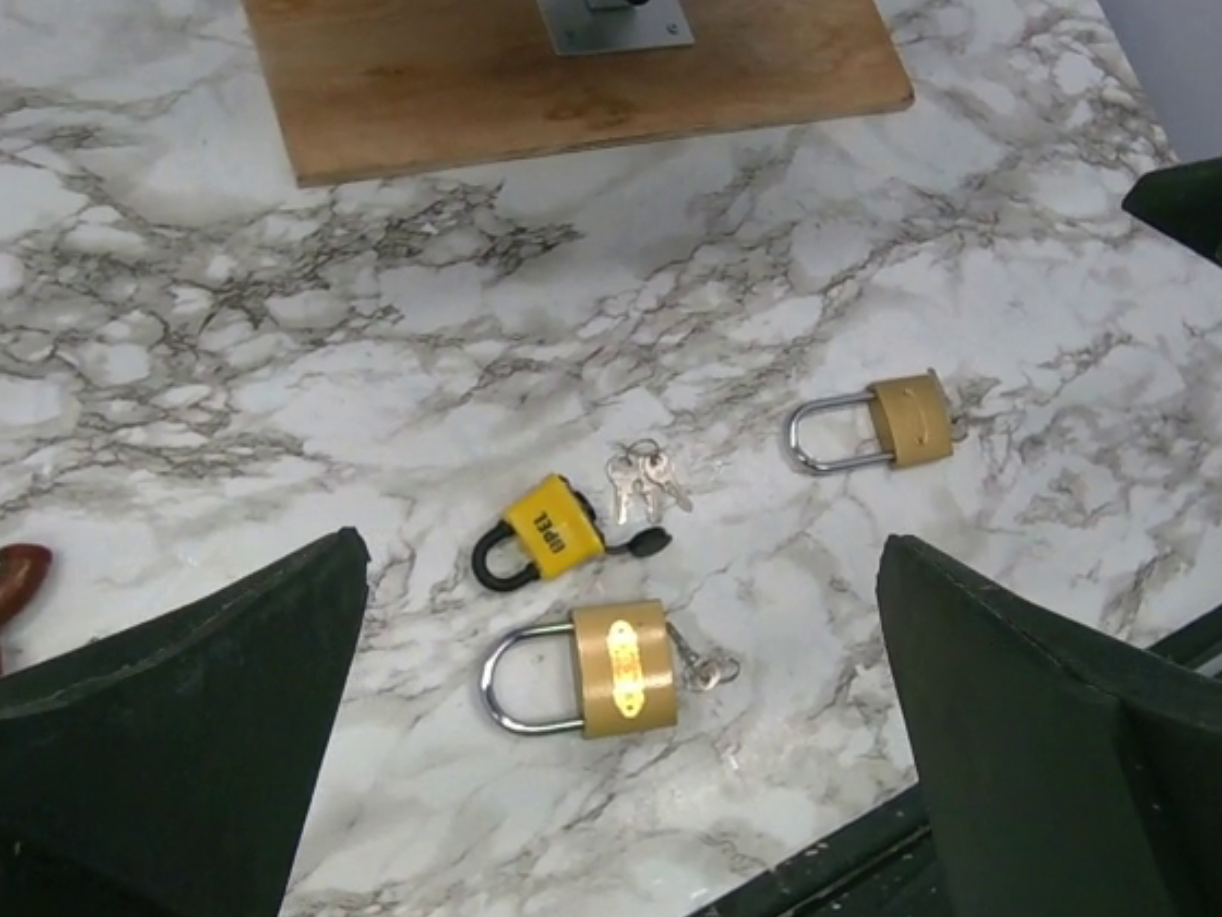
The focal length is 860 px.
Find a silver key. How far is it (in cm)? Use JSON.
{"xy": [660, 472], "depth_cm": 49.7}
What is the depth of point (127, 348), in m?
0.420
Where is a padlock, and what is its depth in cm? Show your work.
Position in the image: (620, 647)
Edges: (482, 682), (673, 664)
Size in pixels = √((673 - 482)² + (682 - 664)²) = 192 px
Actual size ≈ 9.9 cm
Distance from the camera = focal length · actual size / size in pixels = 860 · 9.9 / 192 = 44.3 cm
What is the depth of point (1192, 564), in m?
0.617
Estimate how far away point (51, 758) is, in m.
0.071
